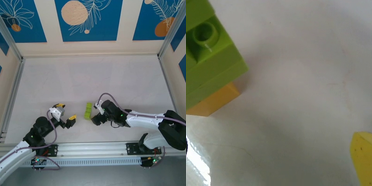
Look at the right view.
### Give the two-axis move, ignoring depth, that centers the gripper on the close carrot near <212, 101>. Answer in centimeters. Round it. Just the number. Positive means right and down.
-4, 0

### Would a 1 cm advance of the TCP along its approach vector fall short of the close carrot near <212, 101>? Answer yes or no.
yes

